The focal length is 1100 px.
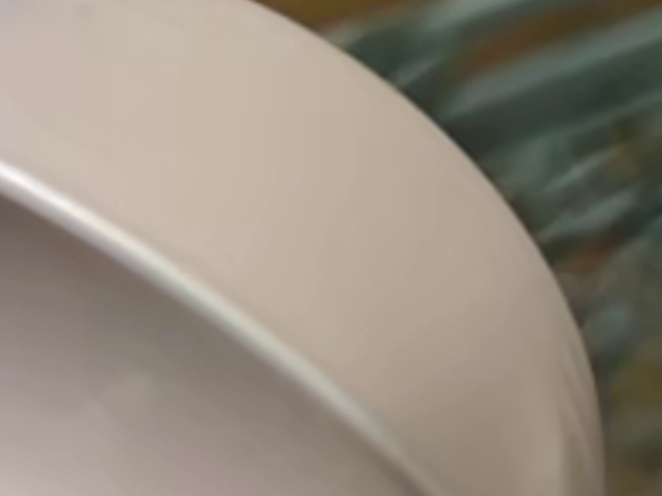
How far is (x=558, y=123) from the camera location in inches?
14.98

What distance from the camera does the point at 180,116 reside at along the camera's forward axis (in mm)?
78

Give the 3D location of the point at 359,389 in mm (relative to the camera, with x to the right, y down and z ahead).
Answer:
(2, 9, 68)

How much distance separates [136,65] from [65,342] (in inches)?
2.43

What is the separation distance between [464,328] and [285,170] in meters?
0.017

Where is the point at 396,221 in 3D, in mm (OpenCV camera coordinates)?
(5, -2, 83)

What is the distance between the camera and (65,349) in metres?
0.136

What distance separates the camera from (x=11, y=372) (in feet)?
0.447

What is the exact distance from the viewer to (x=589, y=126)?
386 millimetres

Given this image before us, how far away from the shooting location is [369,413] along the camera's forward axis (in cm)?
6.7

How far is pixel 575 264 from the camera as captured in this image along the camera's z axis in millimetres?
379

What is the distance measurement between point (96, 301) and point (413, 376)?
68 millimetres

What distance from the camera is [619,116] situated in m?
0.386

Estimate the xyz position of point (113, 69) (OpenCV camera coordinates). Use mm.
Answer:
(-14, -12, 79)

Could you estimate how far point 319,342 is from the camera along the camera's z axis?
0.068 m
